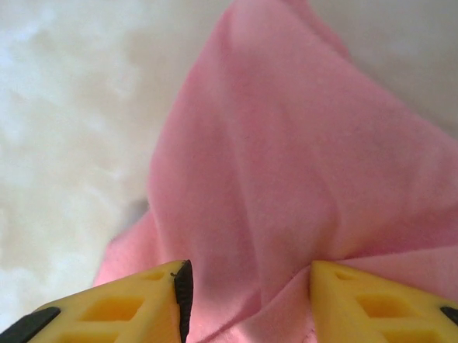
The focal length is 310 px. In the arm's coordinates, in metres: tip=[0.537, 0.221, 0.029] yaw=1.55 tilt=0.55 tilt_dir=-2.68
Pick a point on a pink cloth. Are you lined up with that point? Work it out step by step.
Pink cloth: pixel (289, 162)
Going straight down, the gripper lands at: (255, 269)
Gap right in the picture ≈ 0.011 m
Gap up in the picture ≈ 0.034 m
Picture right, in the arm's axes = (cos(yaw), sin(yaw)) = (cos(1.55), sin(1.55)) = (0.021, 1.000)
Picture up, in the arm's axes = (-sin(yaw), cos(yaw)) = (-1.000, 0.021)
Move = gap right * picture right + gap up * picture up = 0.011 * (0.021, 1.000) + 0.034 * (-1.000, 0.021) = (-0.034, 0.012) m
New position = tip + move = (0.537, 0.221) + (-0.034, 0.012) = (0.503, 0.233) m
Distance to move = sqrt((-0.034)^2 + 0.012^2) = 0.036 m
Lined up (within 0.02 m)? 0.036 >= 0.02, so no
